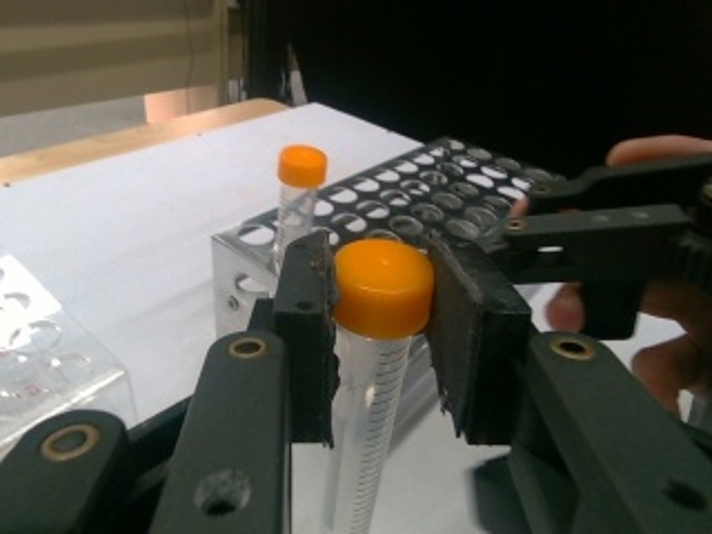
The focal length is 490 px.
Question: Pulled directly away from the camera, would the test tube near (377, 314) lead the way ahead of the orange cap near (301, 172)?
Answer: no

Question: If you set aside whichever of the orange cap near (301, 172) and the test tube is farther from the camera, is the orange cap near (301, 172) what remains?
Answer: no

